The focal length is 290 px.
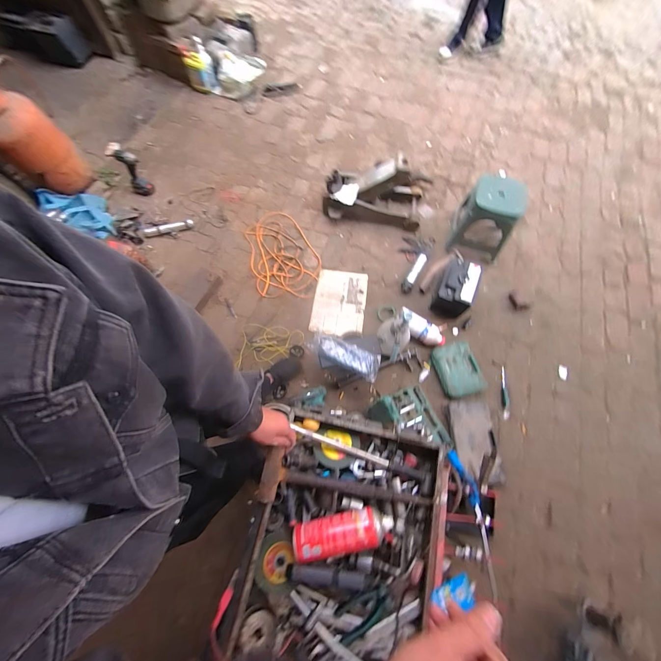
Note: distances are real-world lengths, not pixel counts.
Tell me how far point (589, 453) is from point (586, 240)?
1.133 m

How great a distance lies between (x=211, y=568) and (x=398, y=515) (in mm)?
980

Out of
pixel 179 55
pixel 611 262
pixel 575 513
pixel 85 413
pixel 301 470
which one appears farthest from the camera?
pixel 179 55

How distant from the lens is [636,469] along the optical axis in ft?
3.861

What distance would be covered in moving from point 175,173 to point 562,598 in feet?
8.928

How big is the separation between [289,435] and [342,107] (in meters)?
2.365

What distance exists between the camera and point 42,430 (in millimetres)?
178

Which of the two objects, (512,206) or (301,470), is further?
(512,206)

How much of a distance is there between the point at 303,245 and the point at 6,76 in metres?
1.900

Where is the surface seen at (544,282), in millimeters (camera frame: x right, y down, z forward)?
(1119, -250, 1528)

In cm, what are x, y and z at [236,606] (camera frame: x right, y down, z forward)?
(-17.2, 50.3, 53.3)

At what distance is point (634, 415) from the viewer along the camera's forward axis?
1268 mm

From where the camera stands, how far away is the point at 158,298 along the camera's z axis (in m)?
0.326

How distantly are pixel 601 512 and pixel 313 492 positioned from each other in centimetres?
123.9

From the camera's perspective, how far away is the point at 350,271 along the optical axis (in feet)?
5.279

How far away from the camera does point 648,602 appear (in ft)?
3.301

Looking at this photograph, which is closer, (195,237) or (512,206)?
(512,206)

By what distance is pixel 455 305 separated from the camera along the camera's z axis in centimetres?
144.0

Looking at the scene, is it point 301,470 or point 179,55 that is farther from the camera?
point 179,55

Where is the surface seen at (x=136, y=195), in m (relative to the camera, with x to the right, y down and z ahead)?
(-1.128, -0.786, 1.697)

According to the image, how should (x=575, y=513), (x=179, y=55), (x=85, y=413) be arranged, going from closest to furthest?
(x=85, y=413), (x=575, y=513), (x=179, y=55)

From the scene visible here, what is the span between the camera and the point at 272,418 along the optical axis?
1.898ft

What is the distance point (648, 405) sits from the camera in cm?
128.1
